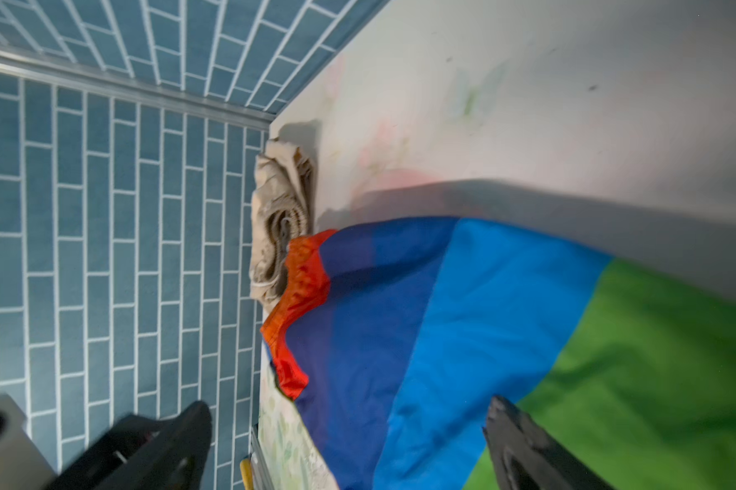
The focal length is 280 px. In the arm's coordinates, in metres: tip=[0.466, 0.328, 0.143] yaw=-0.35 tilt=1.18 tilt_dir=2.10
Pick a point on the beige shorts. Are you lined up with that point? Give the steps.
Beige shorts: at (283, 207)
Where the gripper would land if lowered straight down: (514, 369)
Error right in the picture ≈ -0.290 m
Error up in the picture ≈ 0.154 m
Picture right, in the arm's axes = (cos(yaw), sin(yaw)) = (cos(-0.35), sin(-0.35)) = (0.939, -0.343)
Picture up, in the arm's axes = (-sin(yaw), cos(yaw)) = (0.343, 0.939)
Move = error right × picture right + error up × picture up = -0.290 × (0.939, -0.343) + 0.154 × (0.343, 0.939) = (-0.219, 0.244) m
Target = tip + move = (0.466, 0.328) + (-0.219, 0.244) = (0.247, 0.572) m
Distance to move = √((-0.219)² + 0.244²) = 0.328 m
Lined up (within 0.02 m)? 0.328 ≥ 0.02, so no
